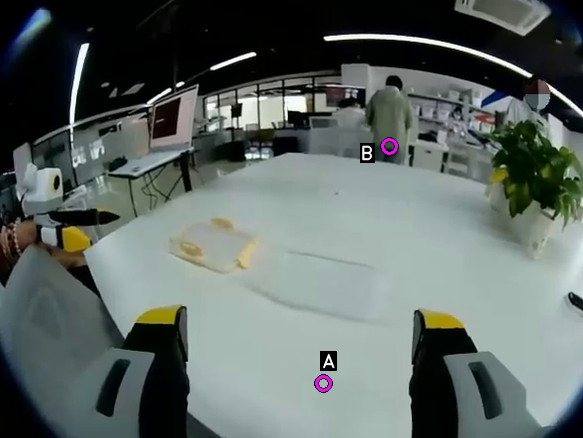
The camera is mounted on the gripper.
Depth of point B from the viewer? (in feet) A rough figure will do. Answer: 7 ft.
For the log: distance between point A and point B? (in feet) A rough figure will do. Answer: 8 ft.
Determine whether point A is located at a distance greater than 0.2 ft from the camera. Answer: Yes.
